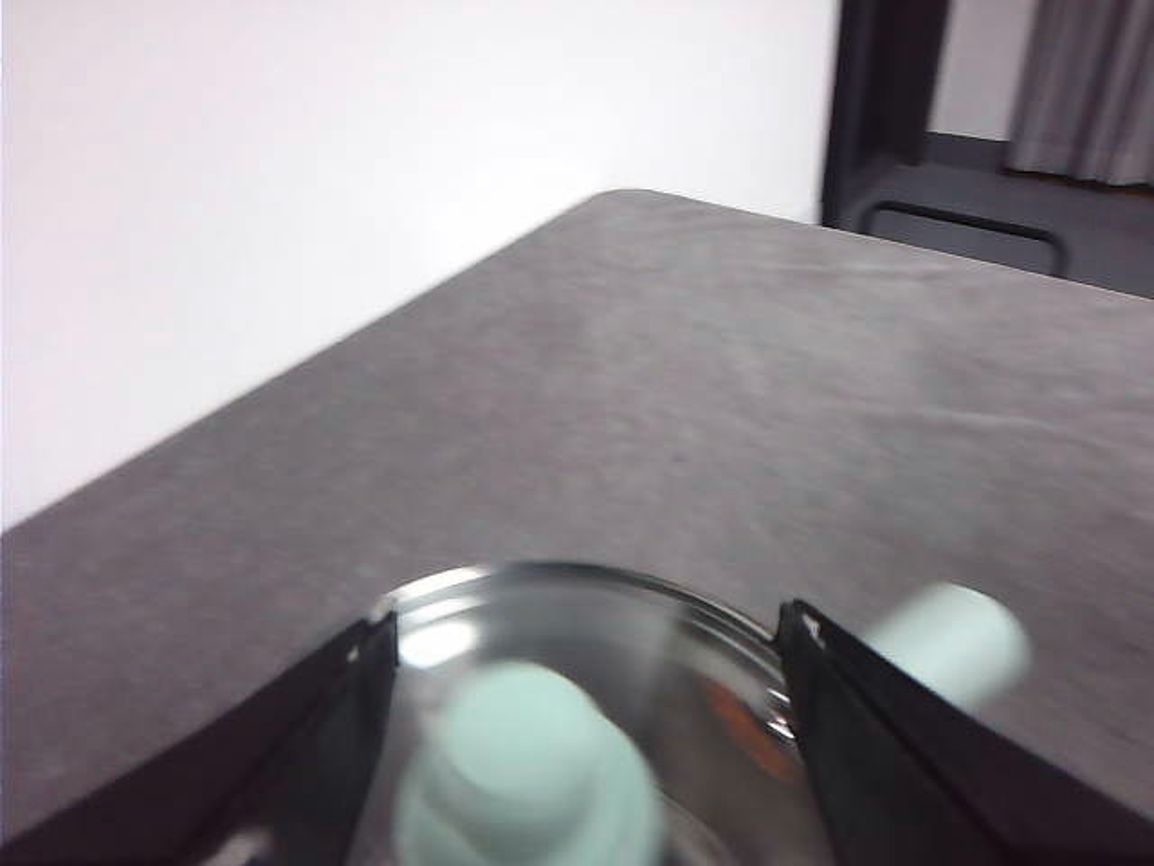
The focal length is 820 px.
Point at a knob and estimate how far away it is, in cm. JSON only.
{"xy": [523, 769], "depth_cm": 14.4}
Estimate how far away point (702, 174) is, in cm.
101.1
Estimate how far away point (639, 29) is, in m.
0.81
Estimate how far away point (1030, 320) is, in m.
0.61
